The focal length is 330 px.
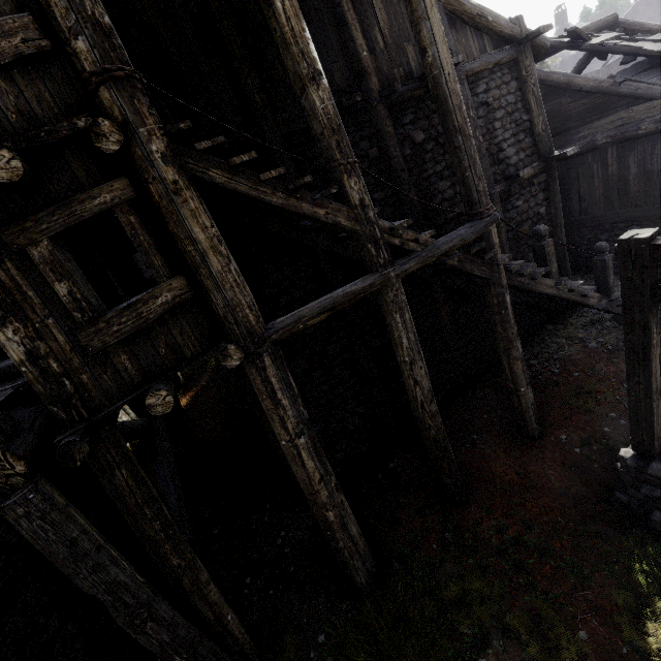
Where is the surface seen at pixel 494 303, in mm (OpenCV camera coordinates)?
(3202, -535, 6465)

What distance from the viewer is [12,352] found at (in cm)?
358

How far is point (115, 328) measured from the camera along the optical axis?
12.9ft

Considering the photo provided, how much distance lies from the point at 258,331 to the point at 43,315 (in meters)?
2.38

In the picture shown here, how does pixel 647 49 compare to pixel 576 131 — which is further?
pixel 576 131

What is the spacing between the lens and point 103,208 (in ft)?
12.2

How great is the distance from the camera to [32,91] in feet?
11.3

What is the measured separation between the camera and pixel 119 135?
3.51 m

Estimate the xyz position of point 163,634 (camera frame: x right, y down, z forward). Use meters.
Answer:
(-2.11, 3.85, 4.19)

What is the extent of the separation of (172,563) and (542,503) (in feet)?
21.2

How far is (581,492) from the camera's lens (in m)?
6.23

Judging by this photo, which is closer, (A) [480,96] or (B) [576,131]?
(A) [480,96]

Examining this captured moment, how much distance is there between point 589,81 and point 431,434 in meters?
12.1

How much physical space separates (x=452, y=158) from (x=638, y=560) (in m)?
6.93

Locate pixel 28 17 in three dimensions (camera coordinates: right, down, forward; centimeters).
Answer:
(-300, -311, 328)

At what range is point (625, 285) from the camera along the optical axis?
4199 millimetres

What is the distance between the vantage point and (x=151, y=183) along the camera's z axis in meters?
3.78

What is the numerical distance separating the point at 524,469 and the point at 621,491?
65.4 inches

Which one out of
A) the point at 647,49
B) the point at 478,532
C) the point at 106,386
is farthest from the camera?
the point at 647,49

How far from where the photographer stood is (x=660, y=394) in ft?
15.6

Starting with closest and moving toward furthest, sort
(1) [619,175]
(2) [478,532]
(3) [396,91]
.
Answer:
(2) [478,532], (3) [396,91], (1) [619,175]

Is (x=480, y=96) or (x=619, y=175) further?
(x=619, y=175)

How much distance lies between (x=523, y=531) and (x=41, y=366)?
25.5ft
